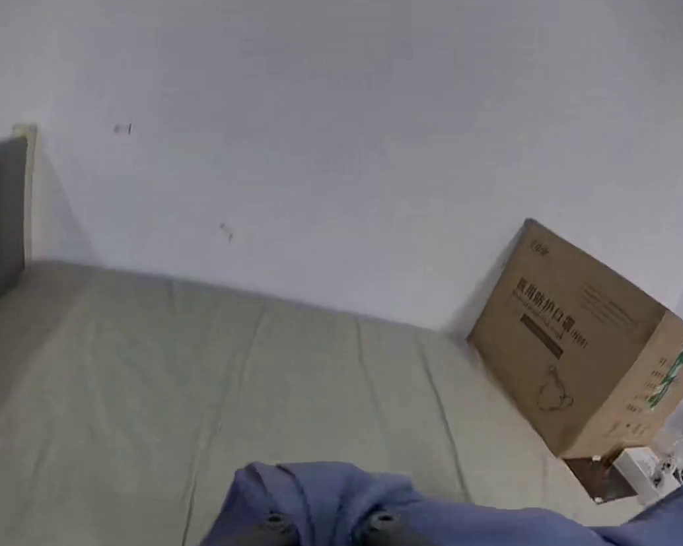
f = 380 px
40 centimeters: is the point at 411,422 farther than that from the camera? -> Yes.
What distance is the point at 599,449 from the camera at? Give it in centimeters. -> Somewhere near 86.0 centimeters.
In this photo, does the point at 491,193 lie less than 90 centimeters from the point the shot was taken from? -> No.
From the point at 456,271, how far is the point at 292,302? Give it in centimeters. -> ~55.2 centimeters
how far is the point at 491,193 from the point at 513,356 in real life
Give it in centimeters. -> Around 52.5 centimeters.
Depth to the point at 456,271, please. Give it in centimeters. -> I'd estimate 123.6 centimeters.
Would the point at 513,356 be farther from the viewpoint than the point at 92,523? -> Yes.
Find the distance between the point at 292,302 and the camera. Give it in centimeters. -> About 112.3 centimeters.
